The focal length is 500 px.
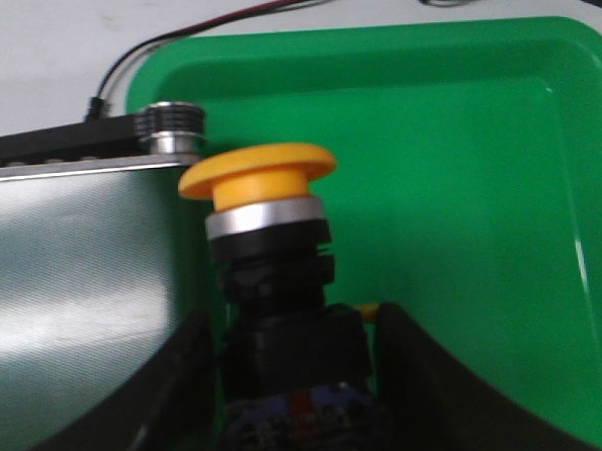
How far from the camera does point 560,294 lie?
0.922 ft

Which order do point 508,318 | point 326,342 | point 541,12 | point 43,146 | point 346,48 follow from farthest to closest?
point 541,12, point 508,318, point 346,48, point 43,146, point 326,342

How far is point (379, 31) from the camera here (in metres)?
0.26

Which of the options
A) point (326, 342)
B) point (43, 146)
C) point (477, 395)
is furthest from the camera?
point (43, 146)

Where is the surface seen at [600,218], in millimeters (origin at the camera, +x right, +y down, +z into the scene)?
(161, -4, 274)

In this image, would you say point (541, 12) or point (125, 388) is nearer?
point (125, 388)

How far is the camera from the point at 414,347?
92 mm

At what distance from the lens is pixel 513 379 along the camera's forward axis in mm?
270

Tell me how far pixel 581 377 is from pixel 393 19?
224 millimetres

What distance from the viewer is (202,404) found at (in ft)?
0.25

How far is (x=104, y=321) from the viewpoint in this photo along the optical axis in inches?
7.29

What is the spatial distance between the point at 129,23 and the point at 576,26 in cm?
24.3

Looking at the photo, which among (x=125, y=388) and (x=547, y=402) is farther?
(x=547, y=402)

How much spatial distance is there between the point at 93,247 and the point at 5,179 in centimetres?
4.3

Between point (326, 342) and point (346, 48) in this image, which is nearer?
point (326, 342)

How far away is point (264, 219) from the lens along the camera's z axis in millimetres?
105

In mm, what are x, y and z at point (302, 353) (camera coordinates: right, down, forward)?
(0, 25, 97)

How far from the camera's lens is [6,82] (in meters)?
0.26

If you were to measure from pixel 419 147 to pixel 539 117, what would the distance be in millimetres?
75

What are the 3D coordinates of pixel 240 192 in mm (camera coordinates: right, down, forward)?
(-13, -7, 107)

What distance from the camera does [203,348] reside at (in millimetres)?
98

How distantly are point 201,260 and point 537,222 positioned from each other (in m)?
0.19

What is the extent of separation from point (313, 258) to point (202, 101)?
0.600 ft
